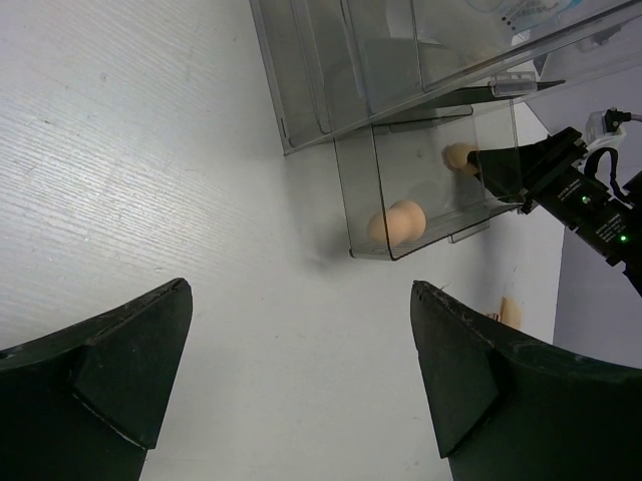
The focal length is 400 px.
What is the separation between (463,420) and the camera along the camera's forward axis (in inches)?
3.74

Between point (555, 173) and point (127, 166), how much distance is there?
1.444 ft

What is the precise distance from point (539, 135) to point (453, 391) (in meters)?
0.75

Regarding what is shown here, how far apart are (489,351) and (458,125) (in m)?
0.47

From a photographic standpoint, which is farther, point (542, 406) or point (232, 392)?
point (232, 392)

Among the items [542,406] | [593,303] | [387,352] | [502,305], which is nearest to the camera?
[542,406]

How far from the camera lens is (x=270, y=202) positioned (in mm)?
361

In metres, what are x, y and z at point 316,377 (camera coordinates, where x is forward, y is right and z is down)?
(0.383, 0.003, 0.130)

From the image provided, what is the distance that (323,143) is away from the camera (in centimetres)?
40.1

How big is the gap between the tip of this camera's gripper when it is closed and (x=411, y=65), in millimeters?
176

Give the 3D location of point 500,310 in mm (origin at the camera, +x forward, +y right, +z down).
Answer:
(594, 283, 100)

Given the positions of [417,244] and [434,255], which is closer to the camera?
[417,244]

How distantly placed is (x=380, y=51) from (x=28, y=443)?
0.27 m

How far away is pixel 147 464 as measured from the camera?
286mm

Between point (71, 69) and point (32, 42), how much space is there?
0.082 ft

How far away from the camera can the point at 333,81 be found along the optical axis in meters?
0.30

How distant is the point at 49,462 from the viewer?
0.244 feet

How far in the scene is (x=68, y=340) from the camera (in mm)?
87

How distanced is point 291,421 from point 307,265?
0.15 meters

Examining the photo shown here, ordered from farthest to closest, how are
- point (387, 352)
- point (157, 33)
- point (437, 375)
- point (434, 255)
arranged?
point (434, 255) > point (387, 352) > point (157, 33) > point (437, 375)

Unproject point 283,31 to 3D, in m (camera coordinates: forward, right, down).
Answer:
(0.334, -0.026, -0.182)

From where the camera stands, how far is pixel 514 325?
594 millimetres

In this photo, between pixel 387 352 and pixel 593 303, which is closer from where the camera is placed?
pixel 387 352

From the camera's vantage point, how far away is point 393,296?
45.4 cm

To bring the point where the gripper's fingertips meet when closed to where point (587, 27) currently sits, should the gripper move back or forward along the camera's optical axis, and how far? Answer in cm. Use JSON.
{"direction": "forward", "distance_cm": 2.3}

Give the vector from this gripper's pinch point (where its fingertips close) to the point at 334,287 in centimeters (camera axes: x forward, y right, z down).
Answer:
(25.3, 2.7, 2.7)

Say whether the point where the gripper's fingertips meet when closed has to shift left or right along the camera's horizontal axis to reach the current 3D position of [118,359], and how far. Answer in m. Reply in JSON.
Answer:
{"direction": "left", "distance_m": 0.042}
